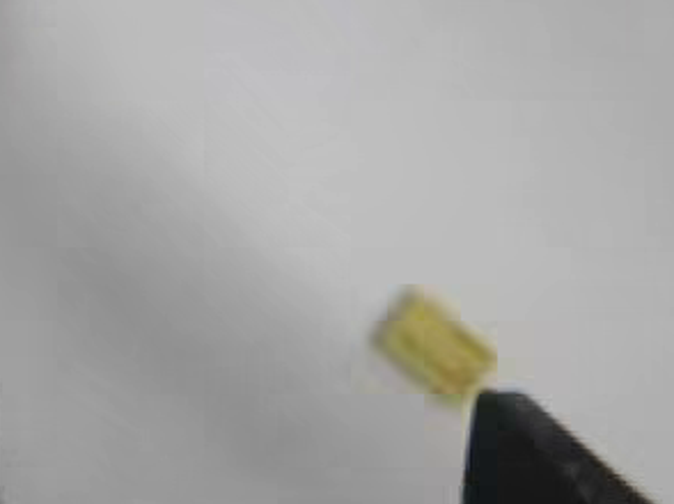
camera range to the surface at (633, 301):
371 mm.
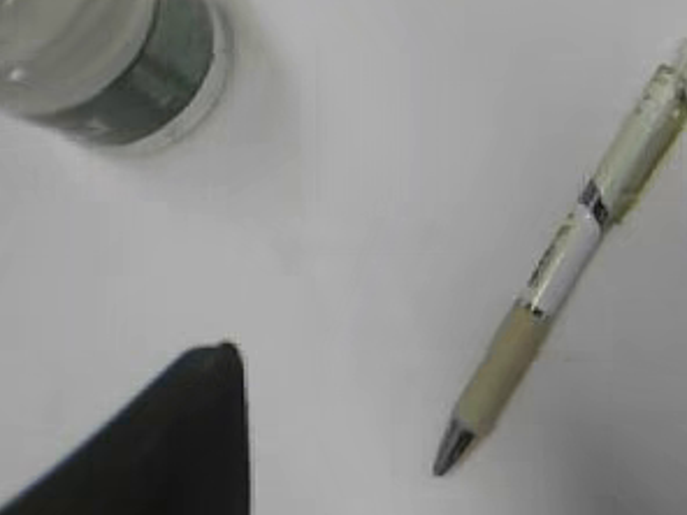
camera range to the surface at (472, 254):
348 mm.
